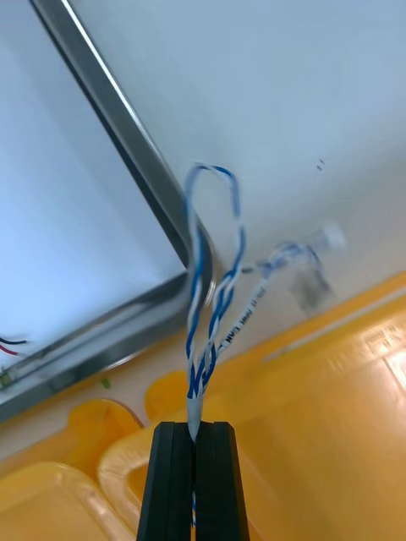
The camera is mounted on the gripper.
(1) I'd like the distance from the camera to the orange bin wall at pixel <330, 397>.
(a) 445mm
(b) 206mm
Solution: (b) 206mm
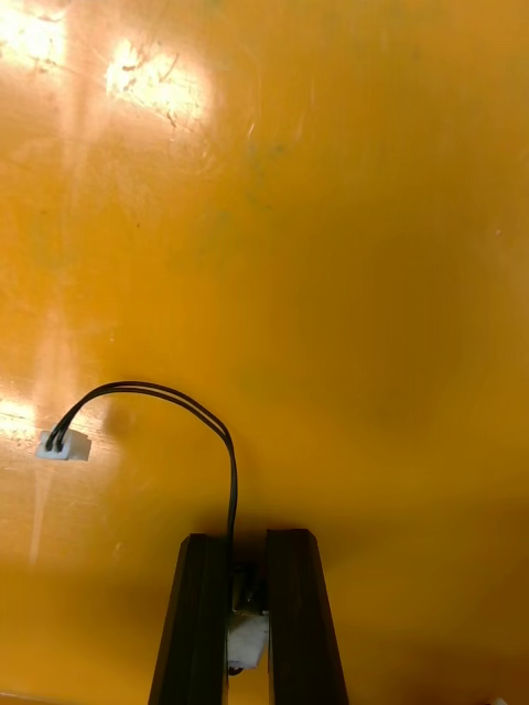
(2) I'd like the distance from the camera to the spot at <17, 145>.
(a) 7mm
(b) 67mm
(c) 32mm
(d) 15mm
Solution: (b) 67mm
